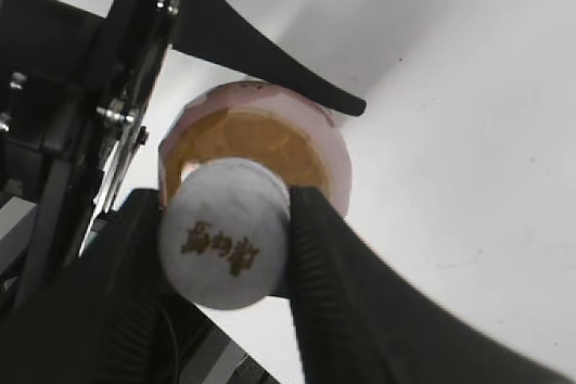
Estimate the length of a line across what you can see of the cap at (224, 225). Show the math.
True size ≈ 3.2 cm
Edges: (219, 310), (228, 158)
Size in pixels = √((228 − 219)² + (310 − 158)²) = 152 px
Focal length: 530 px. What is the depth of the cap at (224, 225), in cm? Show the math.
Distance = focal length × true size / size in pixels = 530 × 3.2 / 152 = 11.2 cm
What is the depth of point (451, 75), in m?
0.31
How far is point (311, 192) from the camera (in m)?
0.11
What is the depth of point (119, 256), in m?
0.09
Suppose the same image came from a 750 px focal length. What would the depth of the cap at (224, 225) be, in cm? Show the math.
Distance = focal length × true size / size in pixels = 750 × 3.2 / 152 = 15.8 cm
